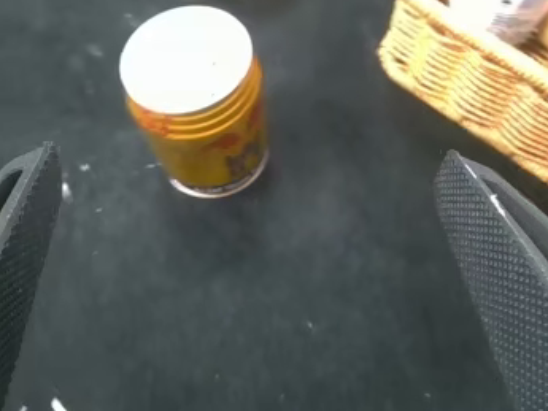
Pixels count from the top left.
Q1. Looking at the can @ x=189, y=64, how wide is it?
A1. 6.2 cm

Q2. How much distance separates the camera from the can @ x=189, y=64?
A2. 23.4 cm

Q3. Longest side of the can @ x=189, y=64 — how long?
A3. 10.6 cm

